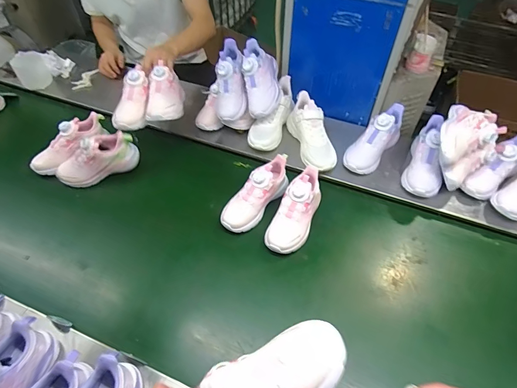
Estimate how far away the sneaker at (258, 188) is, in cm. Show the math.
Edge pixels: (287, 156), (226, 229)
Physical size across the line of sight ≈ 22.9 cm
Apparent size = sqrt((287 - 226)^2 + (229 - 156)^2) = 95 px
Focal length ≈ 340 px
Distance from the camera = focal length * physical size / apparent size = 340 * 22.9 / 95 = 82.0 cm
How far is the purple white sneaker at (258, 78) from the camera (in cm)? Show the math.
Edge pixels: (252, 37), (266, 116)
Physical size across the line of sight ≈ 21.7 cm
Apparent size = sqrt((266 - 252)^2 + (116 - 37)^2) = 80 px
Distance from the camera = focal length * physical size / apparent size = 340 * 21.7 / 80 = 92.2 cm
